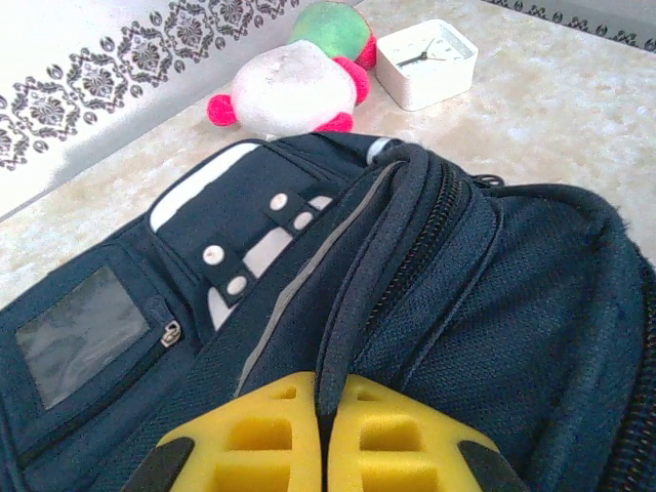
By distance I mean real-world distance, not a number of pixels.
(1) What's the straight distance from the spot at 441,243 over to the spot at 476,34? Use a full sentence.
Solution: The straight-line distance between the spot at 441,243 and the spot at 476,34 is 49.4 cm.
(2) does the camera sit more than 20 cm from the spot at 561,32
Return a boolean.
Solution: true
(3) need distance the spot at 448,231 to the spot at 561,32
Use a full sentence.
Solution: The estimated distance from the spot at 561,32 to the spot at 448,231 is 50.3 cm.
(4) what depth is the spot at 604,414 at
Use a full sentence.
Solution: In camera coordinates, the spot at 604,414 has a depth of 8.8 cm.
